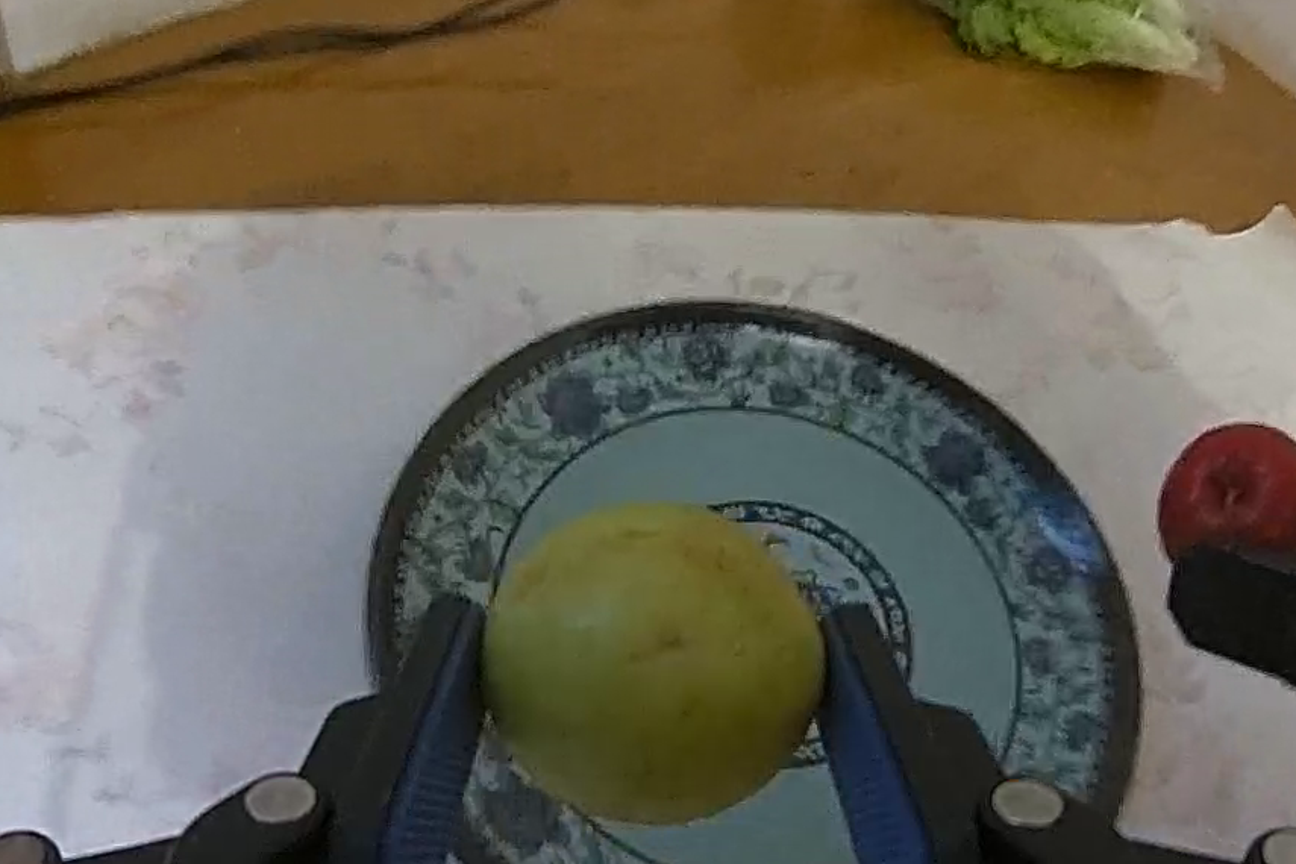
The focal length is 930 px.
Input: If a pointer landed on the yellow-green fruit at column 649, row 661 when it was meant for the red apple at column 1237, row 487, which direction would correct it, left or right?
Output: Right.
Input: If the camera image were flipped horizontally, on which side of the red apple at column 1237, row 487 would the yellow-green fruit at column 649, row 661 appear, right or left?
Output: Right.
Input: Which image half, right or left, should the arm drop a lid in so it shares a side with the part of the white cloth at column 73, row 441?
Output: Left.
